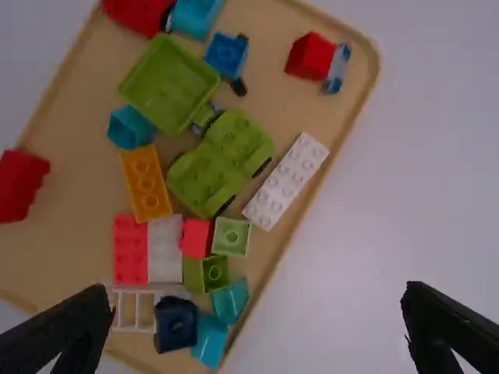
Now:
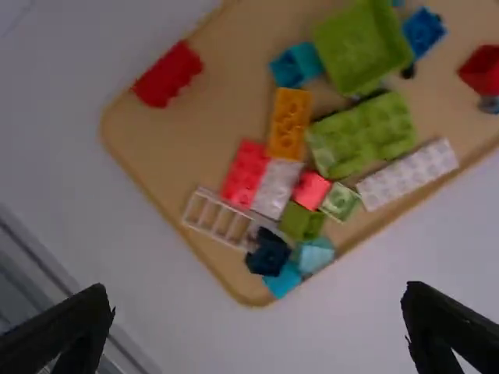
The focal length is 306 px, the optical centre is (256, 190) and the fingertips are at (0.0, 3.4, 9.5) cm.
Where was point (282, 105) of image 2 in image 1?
[129, 168]
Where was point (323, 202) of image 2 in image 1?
[214, 244]
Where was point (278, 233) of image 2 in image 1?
[183, 295]
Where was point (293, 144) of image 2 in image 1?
[157, 200]
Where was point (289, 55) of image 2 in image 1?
[116, 121]
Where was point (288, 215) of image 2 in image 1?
[186, 272]
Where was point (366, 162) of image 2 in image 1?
[235, 186]
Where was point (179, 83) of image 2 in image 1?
[32, 188]
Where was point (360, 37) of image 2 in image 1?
[176, 76]
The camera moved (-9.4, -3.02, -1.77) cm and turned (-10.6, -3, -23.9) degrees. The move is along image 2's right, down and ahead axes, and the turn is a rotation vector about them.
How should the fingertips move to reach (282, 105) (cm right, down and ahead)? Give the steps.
In image 1: (129, 168)
Lens distortion: small
Corrected for the turn = (129, 168) rotated by (10.6, 3, 23.9) degrees = (174, 64)
Parallax in x = 174 - 282 = -108 px
Pixels from centre = 174 - 256 = -82 px
Depth = (focal length * move right - pixels from centre * move ahead) / parallax = (306 * (-9.4) - (-82) * (-1.77)) / (-108) = (-2876.4 - 145.14) / (-108) = -3021.54 / (-108) = 28.0 cm
Right of the camera = (x - centre x) * depth / focal length = (282 - 256) * 28.0 / 306 = 2.4 cm
Down from the camera = (y - centre y) * depth / focal length = (105 - 190) * 28.0 / 306 = -7.8 cm
From the fingertips = (right, down, depth) - fingertips = (2.4, -7.8, 28.0) - (0.0, 3.4, 9.5) = (2.4, -11.2, 18.5) cm
Would closing now pinch that exact spot? no
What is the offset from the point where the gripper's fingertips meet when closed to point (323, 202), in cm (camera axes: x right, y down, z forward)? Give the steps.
In image 1: (214, 244)
Lens distortion: small
Corrected for the turn = (214, 244) rotated by (10.6, 3, 23.9) degrees = (224, 170)
Parallax in x = 224 - 323 = -99 px
Pixels from centre = 224 - 256 = -32 px
Depth = (focal length * move right - pixels from centre * move ahead) / parallax = (306 * (-9.4) - (-32) * (-1.77)) / (-99) = (-2876.4 - 56.64) / (-99) = -2933.04 / (-99) = 29.6 cm
Right of the camera ~ 6.6 cm
Down from the camera ~ 1.3 cm
From the fingertips = (right, down, depth) - fingertips = (6.6, 1.3, 29.6) - (0.0, 3.4, 9.5) = (6.6, -2.1, 20.1) cm
Would closing now pinch that exact spot? no
